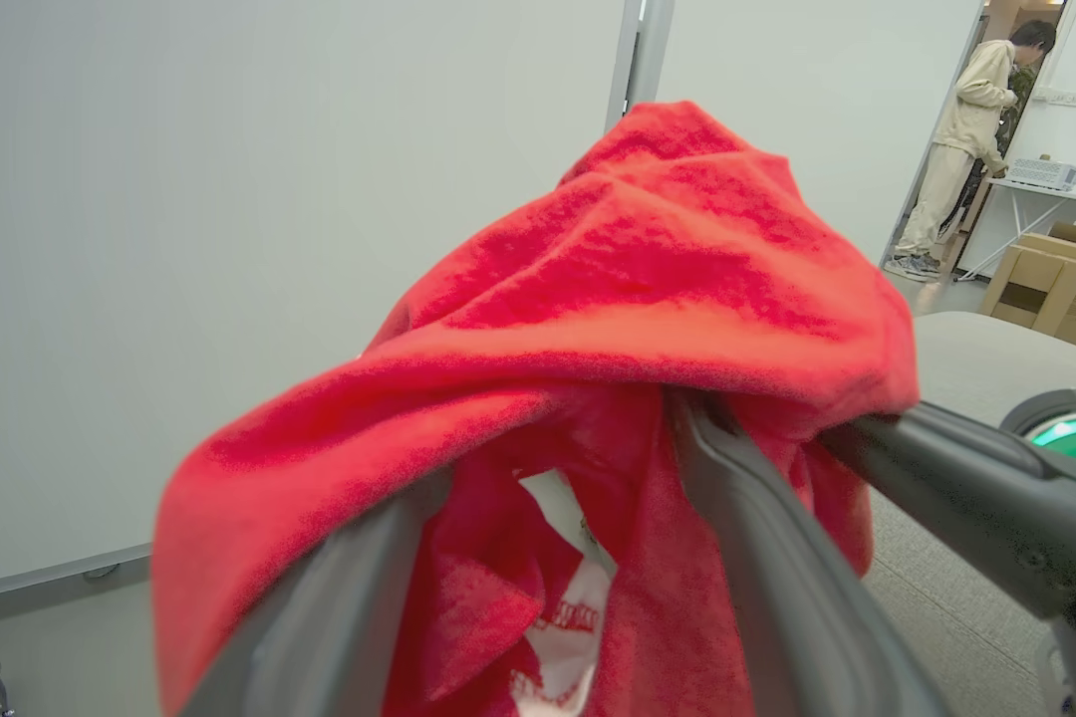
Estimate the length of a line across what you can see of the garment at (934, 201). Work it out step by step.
Real span ≈ 69.8 cm
Edges: (916, 255), (953, 148)
Span in pixels = √((953 − 916)² + (255 − 148)²) = 113 px
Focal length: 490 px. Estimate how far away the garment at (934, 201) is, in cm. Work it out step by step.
Distance = focal length × real span / span in pixels = 490 × 69.8 / 113 = 302.7 cm
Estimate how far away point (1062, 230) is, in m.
2.482
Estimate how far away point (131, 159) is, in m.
0.412
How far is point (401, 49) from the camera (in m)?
0.491
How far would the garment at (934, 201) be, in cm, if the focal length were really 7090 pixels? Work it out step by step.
Distance = focal length × real span / span in pixels = 7090 × 69.8 / 113 = 4379.5 cm
